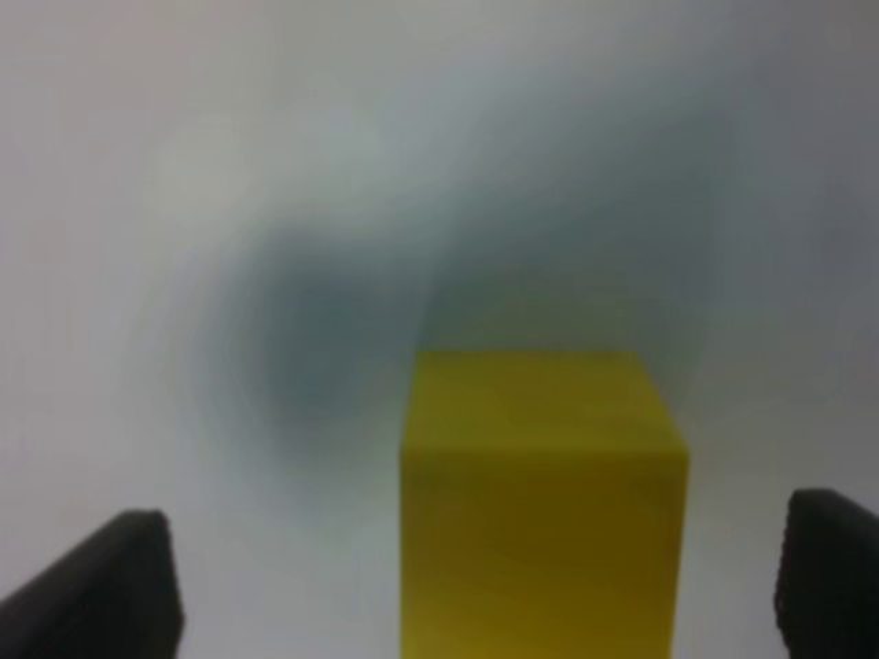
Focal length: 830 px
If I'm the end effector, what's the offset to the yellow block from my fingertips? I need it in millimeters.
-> 11 mm to the right, then 9 mm up, then 3 mm back
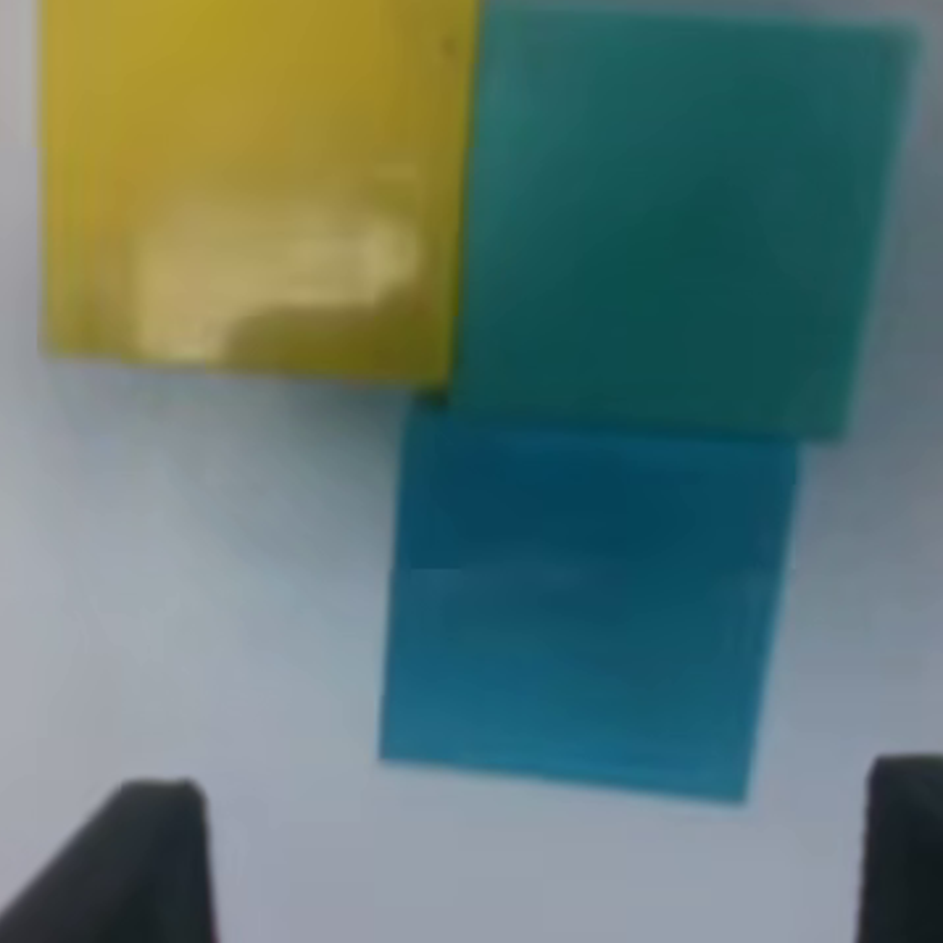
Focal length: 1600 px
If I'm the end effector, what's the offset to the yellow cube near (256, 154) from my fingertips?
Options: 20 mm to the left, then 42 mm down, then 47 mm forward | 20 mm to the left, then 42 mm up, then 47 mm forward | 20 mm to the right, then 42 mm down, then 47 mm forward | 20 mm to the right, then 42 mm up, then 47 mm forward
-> 20 mm to the left, then 42 mm up, then 47 mm forward
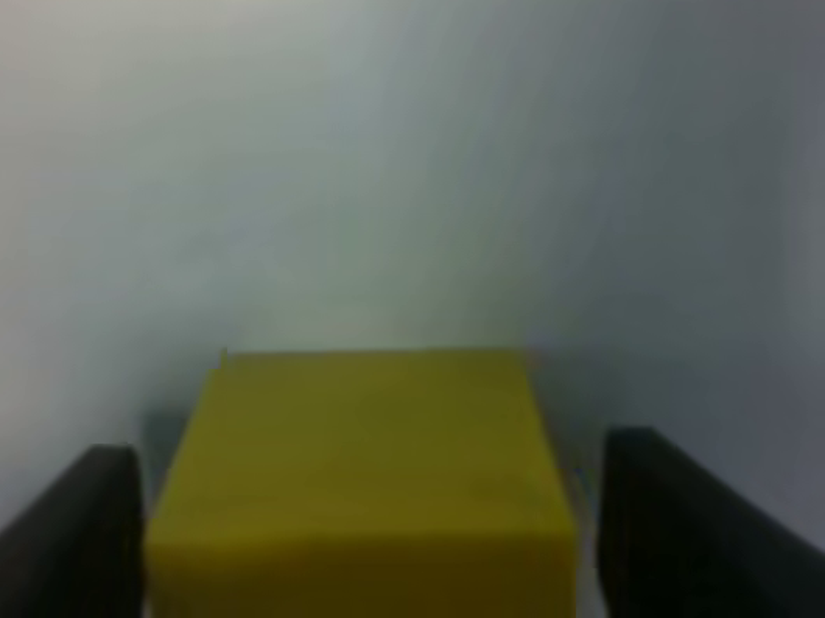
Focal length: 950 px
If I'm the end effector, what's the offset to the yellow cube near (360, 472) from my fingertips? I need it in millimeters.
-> 0 mm to the right, then 13 mm up, then 16 mm back
